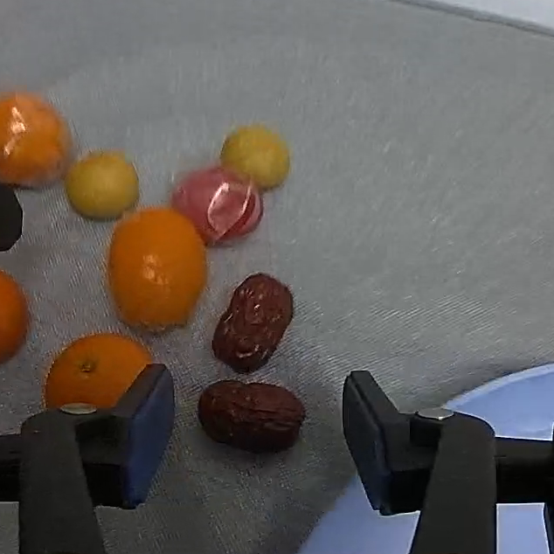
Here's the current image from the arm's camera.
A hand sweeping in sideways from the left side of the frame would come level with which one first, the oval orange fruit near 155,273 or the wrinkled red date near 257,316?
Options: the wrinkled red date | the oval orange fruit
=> the oval orange fruit
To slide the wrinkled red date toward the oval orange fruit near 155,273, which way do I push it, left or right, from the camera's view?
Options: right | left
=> left
